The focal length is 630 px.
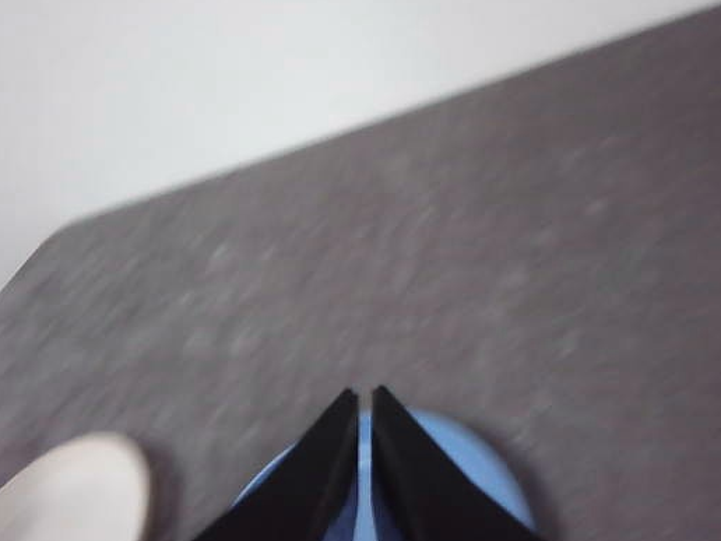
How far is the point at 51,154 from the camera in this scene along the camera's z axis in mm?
909

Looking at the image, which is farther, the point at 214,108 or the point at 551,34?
the point at 214,108

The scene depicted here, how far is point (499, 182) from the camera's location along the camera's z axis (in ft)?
1.825

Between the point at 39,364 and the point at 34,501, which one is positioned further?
the point at 39,364

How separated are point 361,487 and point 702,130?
36.8 centimetres

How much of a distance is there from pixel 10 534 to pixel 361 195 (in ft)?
1.395

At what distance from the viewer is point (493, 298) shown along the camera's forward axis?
0.457 metres

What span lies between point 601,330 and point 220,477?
0.279 metres

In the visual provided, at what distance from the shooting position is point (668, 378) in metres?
0.352

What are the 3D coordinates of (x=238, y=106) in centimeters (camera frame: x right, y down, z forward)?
(-15.6, -20.9, 80.1)

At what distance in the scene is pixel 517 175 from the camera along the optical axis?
0.551 meters

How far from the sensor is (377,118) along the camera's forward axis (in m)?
0.770

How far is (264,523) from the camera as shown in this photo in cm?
7.7

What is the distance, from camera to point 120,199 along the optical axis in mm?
948

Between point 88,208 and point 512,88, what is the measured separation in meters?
0.662

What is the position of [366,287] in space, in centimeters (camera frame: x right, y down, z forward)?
(0.5, 1.4, 53.5)

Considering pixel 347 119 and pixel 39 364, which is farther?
pixel 347 119

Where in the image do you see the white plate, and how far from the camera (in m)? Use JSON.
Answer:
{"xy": [51, 513], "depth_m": 0.495}

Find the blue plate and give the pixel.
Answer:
(484,477)
